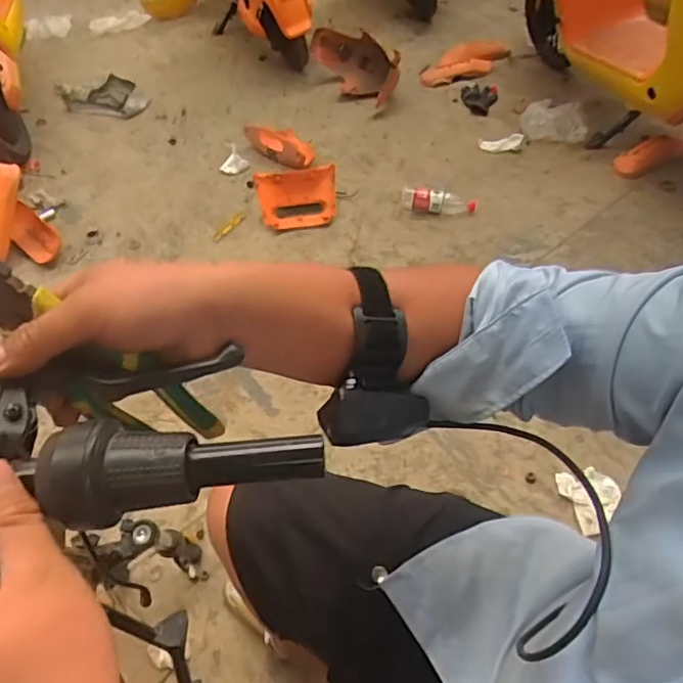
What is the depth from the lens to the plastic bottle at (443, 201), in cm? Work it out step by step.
Opposite edges: (402, 197), (476, 208)
True span across the view ≈ 23.0 cm
Span in the image = √((476 - 402)² + (208 - 197)²) = 75 px
Focal length ≈ 590 px
Depth = focal length × true span / span in the image = 590 × 23.0 / 75 = 180.9 cm
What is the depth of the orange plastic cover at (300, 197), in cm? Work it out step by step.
Opposite edges: (256, 194), (336, 194)
True span across the view ≈ 24.8 cm
Span in the image = 336 - 256 = 80 px
Depth = focal length × true span / span in the image = 590 × 24.8 / 80 = 182.9 cm
